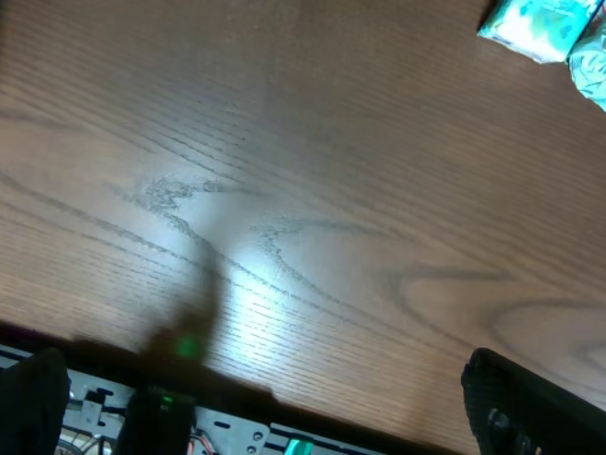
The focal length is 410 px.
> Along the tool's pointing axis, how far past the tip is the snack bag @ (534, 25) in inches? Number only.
8.0
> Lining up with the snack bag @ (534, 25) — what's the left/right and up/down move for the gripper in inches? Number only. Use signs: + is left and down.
(-6.5, -2.9)
